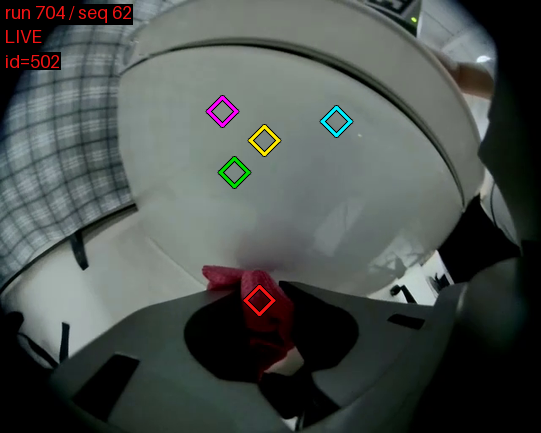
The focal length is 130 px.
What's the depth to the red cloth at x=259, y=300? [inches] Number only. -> 3.0
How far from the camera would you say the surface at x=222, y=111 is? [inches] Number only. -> 4.2
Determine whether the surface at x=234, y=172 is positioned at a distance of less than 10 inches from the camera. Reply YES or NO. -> YES
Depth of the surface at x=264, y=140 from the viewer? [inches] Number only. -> 4.4
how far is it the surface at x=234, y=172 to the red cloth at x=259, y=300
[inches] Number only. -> 4.7
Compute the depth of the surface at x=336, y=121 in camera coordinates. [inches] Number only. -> 3.7
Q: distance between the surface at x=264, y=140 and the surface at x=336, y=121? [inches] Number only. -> 2.8
